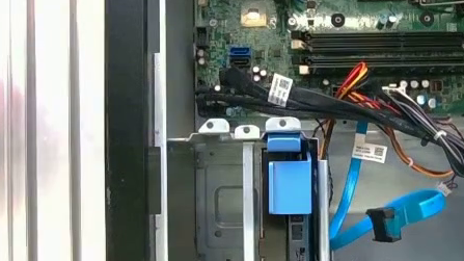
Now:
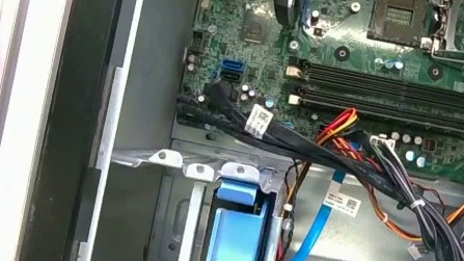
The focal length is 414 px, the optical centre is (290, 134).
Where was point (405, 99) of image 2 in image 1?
[405, 49]
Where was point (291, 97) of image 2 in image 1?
[301, 67]
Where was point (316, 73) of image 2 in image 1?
[318, 42]
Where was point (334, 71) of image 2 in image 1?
[334, 36]
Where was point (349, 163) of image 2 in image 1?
[370, 112]
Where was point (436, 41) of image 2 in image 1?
out of view
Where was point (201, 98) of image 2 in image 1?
[218, 87]
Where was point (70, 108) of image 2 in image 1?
[122, 97]
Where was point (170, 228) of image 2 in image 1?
[212, 216]
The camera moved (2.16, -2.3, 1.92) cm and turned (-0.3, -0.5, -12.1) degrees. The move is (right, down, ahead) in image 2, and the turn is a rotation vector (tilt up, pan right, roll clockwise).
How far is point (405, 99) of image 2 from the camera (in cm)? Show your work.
In image 1: (405, 49)
Lens distortion: small
Corrected for the turn = (405, 49) rotated by (0.3, 0.5, 12.1) degrees = (425, 73)
Disparity in y = 73 - 99 = -26 px
Pixels from centre = 73 - 134 = -61 px
Depth = (focal length * move down - pixels from centre * move ahead) / disparity = (414 * (-2.3) - (-61) * 1.92) / (-26) = (-952.2 - (-117.12)) / (-26) = -835.08 / (-26) = 32.1 cm
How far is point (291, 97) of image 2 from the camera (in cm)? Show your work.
In image 1: (301, 67)
Lens distortion: small
Corrected for the turn = (301, 67) rotated by (0.3, 0.5, 12.1) degrees = (319, 69)
Disparity in x = 319 - 291 = 28 px
Pixels from centre = 319 - 290 = 29 px
Depth = (focal length * move right - pixels from centre * move ahead) / disparity = (414 * 2.16 - 29 * 1.92) / 28 = (894.24 - 55.68) / 28 = 838.56 / 28 = 29.9 cm
